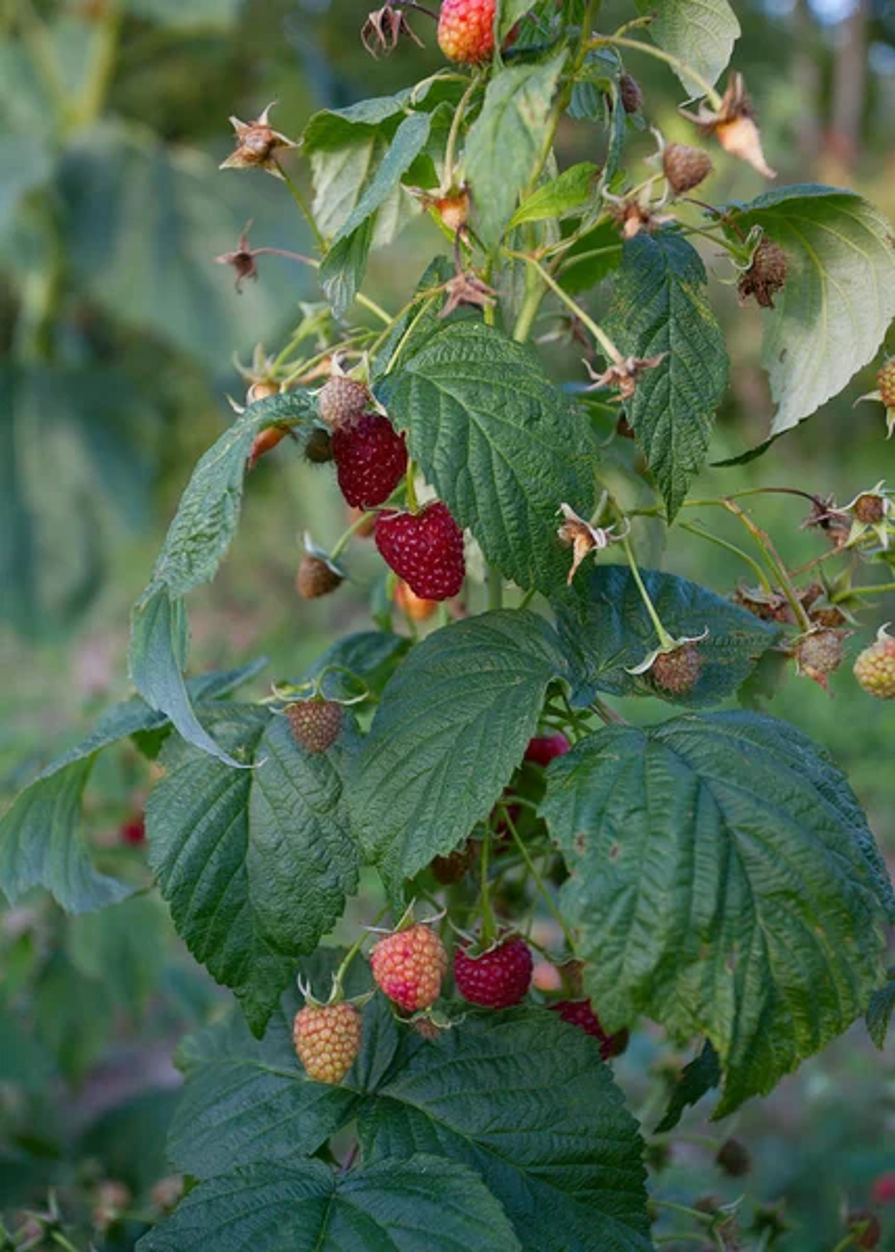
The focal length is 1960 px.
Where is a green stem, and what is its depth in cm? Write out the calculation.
Position in the image: (539, 881)
Edge pixels: (503, 810), (574, 950)
Apparent span = sqrt((574 - 503)^2 + (950 - 810)^2) = 157 px
Real span ≈ 3.7 cm
Distance = focal length * real span / apparent span = 1960 * 3.7 / 157 = 46.2 cm
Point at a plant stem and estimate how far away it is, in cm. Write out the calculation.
Position in the image: (662, 57)
Edge pixels: (597, 36), (720, 99)
Apparent span = sqrt((720 - 597)^2 + (99 - 36)^2) = 138 px
Real span ≈ 2.9 cm
Distance = focal length * real span / apparent span = 1960 * 2.9 / 138 = 41.2 cm
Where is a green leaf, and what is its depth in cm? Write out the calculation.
Position in the image: (251, 852)
Edge pixels: (243, 706), (259, 1031)
Apparent span = sqrt((259 - 243)^2 + (1031 - 706)^2) = 325 px
Real span ≈ 7.3 cm
Distance = focal length * real span / apparent span = 1960 * 7.3 / 325 = 44.0 cm
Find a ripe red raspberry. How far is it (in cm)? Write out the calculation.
Position in the image: (424, 549)
Edge pixels: (393, 514), (457, 591)
Apparent span = sqrt((457 - 393)^2 + (591 - 514)^2) = 100 px
Real span ≈ 2.2 cm
Distance = focal length * real span / apparent span = 1960 * 2.2 / 100 = 43.1 cm
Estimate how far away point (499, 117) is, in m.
0.383
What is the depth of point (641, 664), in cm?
43.5
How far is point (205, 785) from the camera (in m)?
0.446
